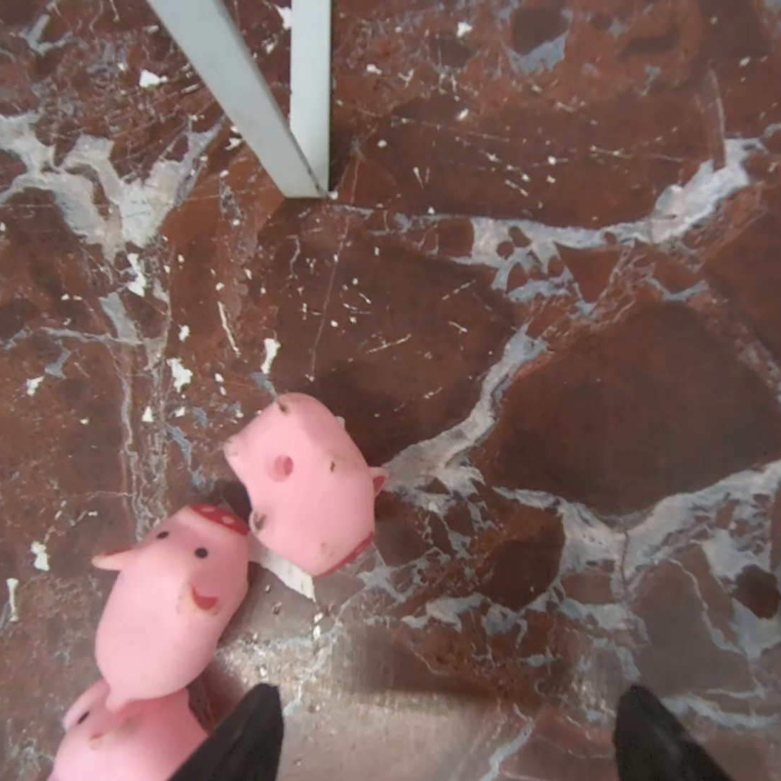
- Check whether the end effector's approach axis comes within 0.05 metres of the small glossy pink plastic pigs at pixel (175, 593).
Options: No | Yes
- No
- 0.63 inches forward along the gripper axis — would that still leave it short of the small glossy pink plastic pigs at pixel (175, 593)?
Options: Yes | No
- Yes
